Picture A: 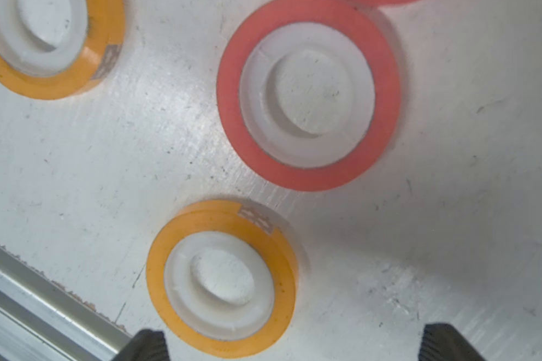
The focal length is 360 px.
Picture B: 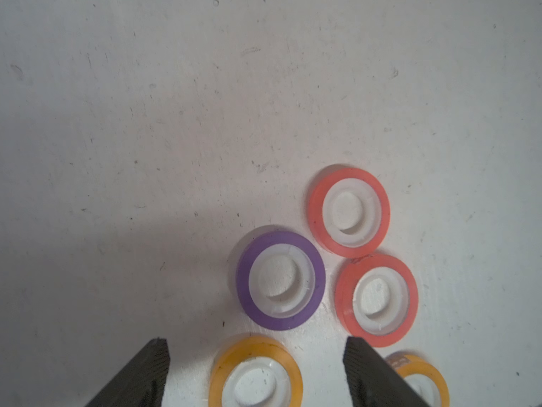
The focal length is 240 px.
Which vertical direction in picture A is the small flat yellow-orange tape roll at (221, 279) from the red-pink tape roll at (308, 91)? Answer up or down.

down

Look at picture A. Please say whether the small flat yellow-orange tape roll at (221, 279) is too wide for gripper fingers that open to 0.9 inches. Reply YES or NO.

YES

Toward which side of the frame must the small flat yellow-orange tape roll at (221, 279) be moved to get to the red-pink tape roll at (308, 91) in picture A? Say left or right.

right

